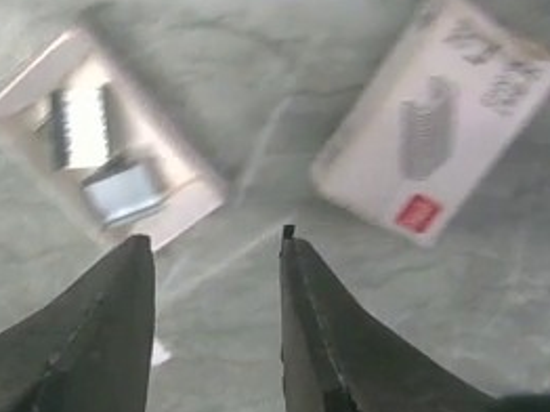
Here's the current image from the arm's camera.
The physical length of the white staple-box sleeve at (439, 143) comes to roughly five centimetres.
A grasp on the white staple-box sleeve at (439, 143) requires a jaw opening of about three centimetres.
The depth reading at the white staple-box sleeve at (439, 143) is eighteen centimetres.
